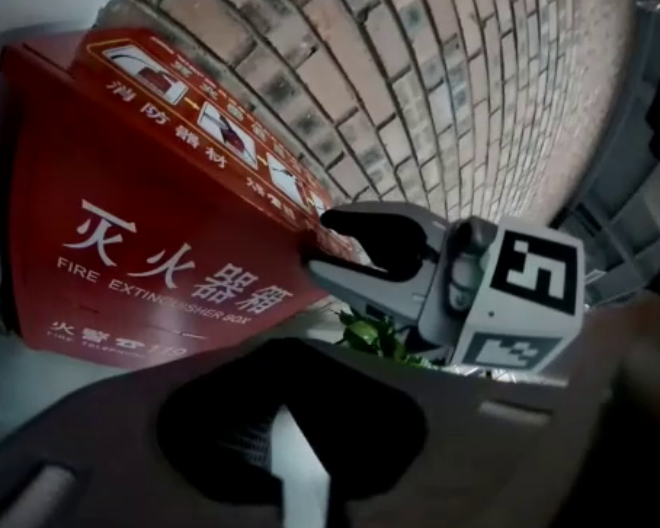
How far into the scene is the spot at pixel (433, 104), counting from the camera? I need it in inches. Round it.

around 14 inches

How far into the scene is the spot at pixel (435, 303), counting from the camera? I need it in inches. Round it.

around 6 inches

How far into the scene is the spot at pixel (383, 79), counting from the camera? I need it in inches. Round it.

around 11 inches

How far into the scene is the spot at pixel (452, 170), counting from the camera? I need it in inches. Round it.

around 23 inches

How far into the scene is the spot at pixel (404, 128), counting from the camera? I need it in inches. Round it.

around 15 inches

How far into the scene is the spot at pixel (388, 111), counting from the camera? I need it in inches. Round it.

around 13 inches

